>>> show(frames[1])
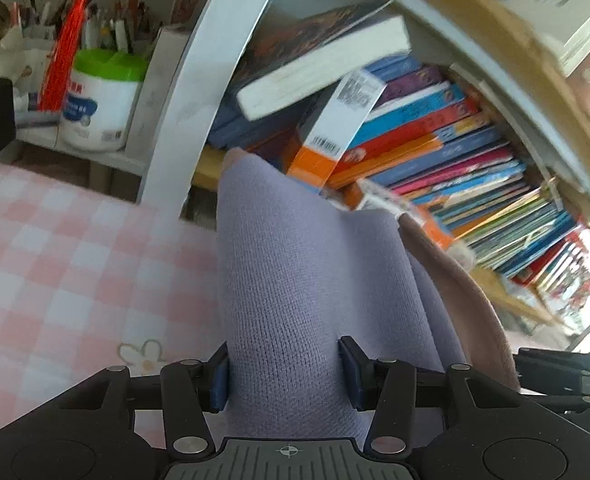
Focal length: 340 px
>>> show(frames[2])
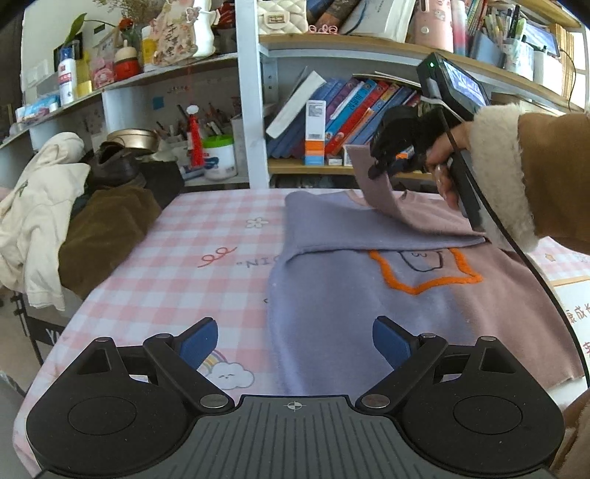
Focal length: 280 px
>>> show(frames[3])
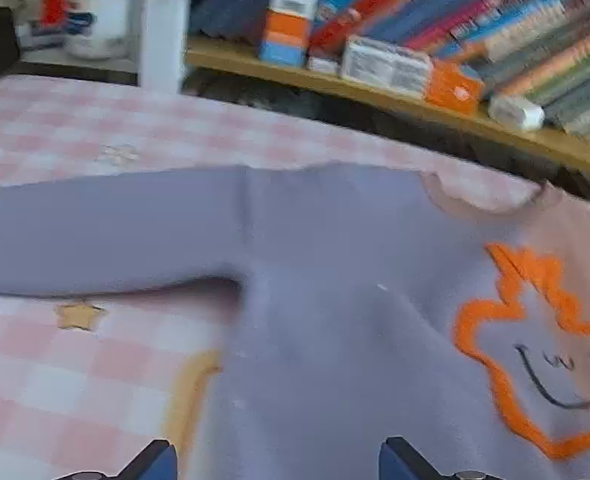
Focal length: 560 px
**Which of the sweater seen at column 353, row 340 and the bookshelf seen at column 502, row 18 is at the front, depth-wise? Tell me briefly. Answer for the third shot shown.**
The sweater, by the look of it.

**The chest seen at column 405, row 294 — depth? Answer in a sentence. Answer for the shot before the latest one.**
It's about 0.286 m away.

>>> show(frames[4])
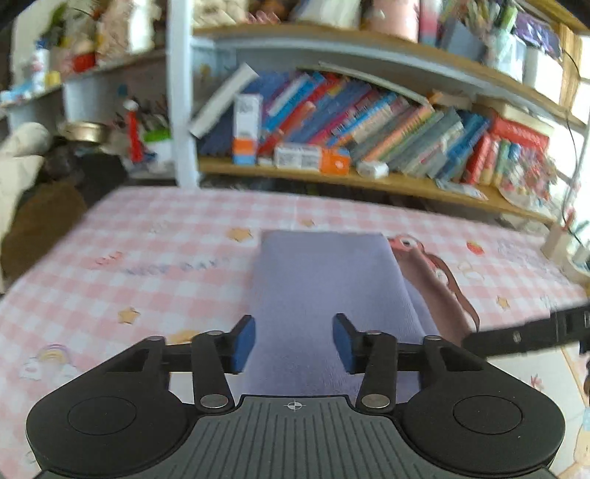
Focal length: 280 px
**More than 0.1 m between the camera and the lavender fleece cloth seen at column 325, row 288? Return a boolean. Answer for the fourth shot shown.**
true

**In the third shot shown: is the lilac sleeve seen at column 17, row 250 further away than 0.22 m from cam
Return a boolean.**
true

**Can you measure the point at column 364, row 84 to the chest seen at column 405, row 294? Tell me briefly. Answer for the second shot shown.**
0.491 m

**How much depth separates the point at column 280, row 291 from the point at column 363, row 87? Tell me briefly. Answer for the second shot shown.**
Something like 0.235 m.

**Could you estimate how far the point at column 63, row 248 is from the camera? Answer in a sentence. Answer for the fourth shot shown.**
It's roughly 0.349 m from the lens.

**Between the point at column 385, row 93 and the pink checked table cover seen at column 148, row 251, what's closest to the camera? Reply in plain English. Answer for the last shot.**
Should be the pink checked table cover seen at column 148, row 251.

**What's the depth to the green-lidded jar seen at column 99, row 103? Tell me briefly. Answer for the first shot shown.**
Depth: 0.277 m.

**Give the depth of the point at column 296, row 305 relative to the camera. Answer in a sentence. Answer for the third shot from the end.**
I'd estimate 0.276 m.

